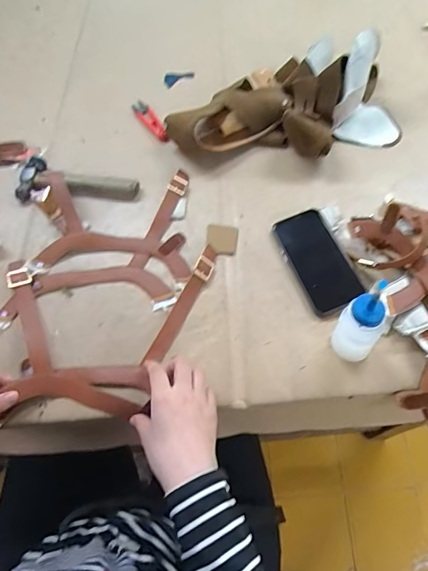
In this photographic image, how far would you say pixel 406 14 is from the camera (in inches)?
32.10

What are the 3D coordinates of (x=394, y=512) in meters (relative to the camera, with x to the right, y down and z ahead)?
(0.469, 0.584, 1.012)

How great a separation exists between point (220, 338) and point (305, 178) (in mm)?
295

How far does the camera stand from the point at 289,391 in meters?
0.48

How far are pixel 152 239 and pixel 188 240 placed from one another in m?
0.05

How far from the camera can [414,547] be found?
0.98 meters

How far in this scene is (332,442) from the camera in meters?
1.10

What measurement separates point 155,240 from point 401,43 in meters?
0.69

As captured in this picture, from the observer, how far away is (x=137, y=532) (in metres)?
0.47

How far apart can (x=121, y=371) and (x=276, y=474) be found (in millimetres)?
737

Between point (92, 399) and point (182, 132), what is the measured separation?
389 mm

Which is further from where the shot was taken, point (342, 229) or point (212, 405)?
point (342, 229)

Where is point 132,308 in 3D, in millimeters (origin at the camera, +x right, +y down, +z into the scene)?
(-105, 30, 548)

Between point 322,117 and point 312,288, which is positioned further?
point 322,117

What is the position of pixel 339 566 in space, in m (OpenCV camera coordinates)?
(0.313, 0.690, 0.987)

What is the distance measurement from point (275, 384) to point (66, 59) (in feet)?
2.68

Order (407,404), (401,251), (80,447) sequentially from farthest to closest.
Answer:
(80,447), (401,251), (407,404)

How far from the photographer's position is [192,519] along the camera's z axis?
1.665 ft

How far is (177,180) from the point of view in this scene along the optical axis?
618 mm

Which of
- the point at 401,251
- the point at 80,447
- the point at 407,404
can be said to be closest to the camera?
the point at 407,404

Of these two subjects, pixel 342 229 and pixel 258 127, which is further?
pixel 258 127

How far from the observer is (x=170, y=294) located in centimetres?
55.1

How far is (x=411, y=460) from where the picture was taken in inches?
40.67
